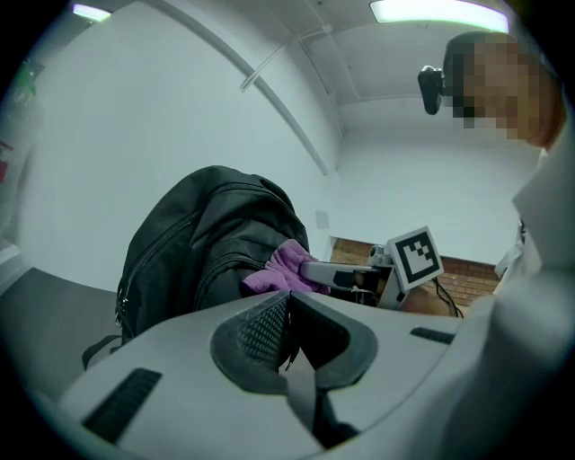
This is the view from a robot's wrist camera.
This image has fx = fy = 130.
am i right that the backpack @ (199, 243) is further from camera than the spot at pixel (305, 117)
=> nope
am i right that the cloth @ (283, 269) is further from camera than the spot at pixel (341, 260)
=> nope
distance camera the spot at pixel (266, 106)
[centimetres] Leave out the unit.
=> 77.3
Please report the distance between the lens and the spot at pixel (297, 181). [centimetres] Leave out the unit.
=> 118.3
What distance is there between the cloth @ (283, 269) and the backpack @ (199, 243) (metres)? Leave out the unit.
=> 0.118
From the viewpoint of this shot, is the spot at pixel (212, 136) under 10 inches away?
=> nope
